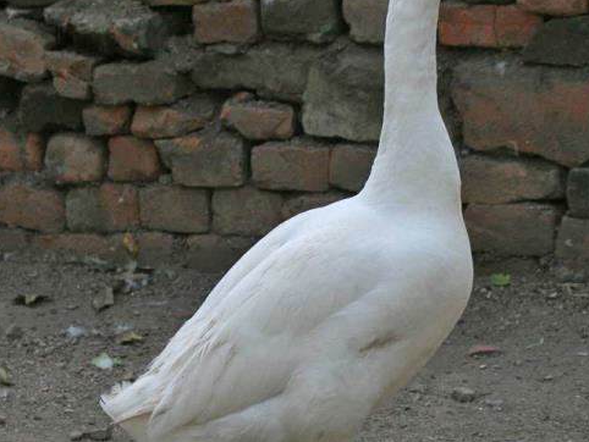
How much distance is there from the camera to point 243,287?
14.5 ft

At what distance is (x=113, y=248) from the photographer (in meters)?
7.22

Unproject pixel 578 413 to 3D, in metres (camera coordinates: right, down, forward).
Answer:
(1.05, 0.71, 5.60)

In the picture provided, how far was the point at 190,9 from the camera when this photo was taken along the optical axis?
22.8 feet

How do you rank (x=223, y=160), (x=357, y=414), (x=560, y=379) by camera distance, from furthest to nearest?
(x=223, y=160) → (x=560, y=379) → (x=357, y=414)

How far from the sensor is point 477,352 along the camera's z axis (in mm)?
6162

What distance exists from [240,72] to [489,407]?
2043 millimetres

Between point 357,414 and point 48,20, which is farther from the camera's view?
point 48,20

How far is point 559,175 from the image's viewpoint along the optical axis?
6500 millimetres

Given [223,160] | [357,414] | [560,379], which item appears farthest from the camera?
[223,160]

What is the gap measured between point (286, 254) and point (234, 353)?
1.07ft

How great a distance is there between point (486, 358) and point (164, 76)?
1988 mm

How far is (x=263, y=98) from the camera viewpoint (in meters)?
6.89

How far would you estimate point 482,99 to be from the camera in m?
6.51

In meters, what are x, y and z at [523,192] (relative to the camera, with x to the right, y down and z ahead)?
(0.99, -0.12, 6.55)

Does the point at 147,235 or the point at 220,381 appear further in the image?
the point at 147,235

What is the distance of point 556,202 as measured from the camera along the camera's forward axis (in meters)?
6.58

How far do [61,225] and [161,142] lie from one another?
680mm

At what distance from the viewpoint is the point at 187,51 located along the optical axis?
6.93 meters

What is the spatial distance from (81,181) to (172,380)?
2977 mm

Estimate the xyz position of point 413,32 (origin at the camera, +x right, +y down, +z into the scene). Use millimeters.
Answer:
(351, -557, 4486)

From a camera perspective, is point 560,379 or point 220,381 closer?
point 220,381

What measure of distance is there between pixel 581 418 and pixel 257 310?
1757 millimetres
